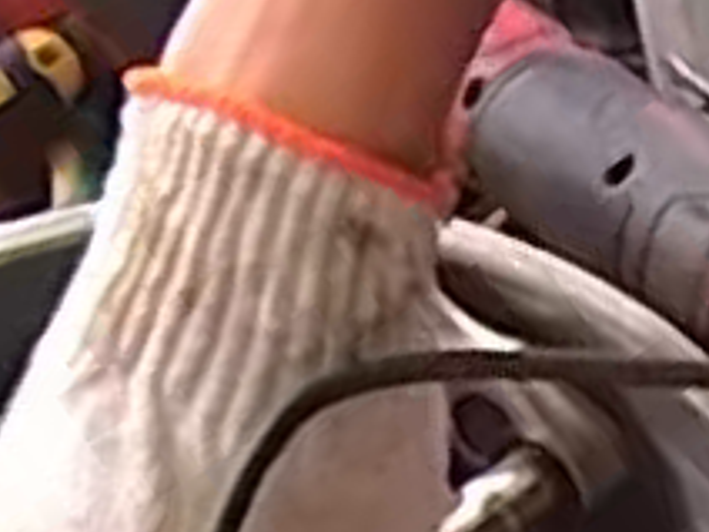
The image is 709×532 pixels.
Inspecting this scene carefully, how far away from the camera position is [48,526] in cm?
33.3

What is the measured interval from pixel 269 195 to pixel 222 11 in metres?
0.036

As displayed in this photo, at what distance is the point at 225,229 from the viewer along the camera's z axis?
13.07 inches

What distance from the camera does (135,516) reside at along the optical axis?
1.059ft

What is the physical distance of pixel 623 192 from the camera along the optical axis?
0.473 meters

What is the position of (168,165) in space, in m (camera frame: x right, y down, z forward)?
(-0.030, -0.016, 0.339)

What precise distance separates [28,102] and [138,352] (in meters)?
0.225

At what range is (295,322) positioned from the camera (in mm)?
329

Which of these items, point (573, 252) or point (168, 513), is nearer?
point (168, 513)

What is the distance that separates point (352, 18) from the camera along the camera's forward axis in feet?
1.098

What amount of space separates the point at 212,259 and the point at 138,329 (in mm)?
17

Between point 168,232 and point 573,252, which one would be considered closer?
point 168,232

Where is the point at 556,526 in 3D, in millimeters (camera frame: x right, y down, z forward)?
(42, 55, 443)

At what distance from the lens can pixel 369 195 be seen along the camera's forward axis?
330 millimetres

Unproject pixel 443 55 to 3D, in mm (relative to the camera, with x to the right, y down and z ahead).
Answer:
(14, -34, 341)

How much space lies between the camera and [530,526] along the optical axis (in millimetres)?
441

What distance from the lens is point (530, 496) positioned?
0.440m

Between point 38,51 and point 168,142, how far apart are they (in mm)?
220

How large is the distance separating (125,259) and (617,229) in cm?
16.0

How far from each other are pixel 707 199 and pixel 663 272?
19 millimetres
